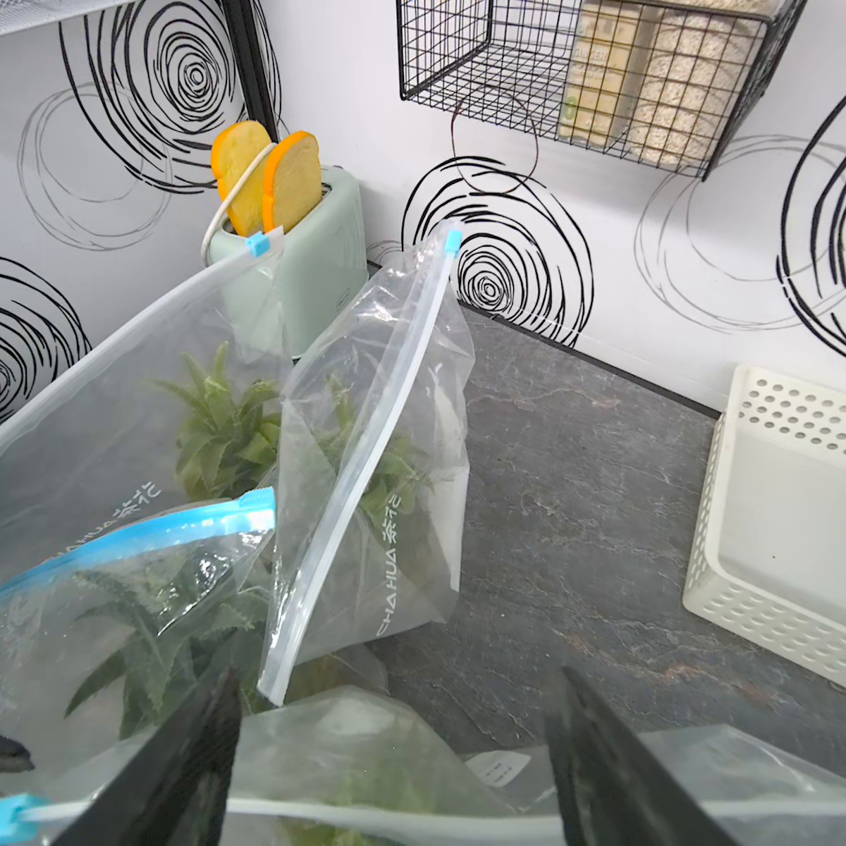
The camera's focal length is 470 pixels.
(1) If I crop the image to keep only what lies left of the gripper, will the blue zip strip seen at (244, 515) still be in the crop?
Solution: Yes
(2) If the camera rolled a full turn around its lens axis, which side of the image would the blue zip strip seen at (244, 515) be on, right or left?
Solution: Left
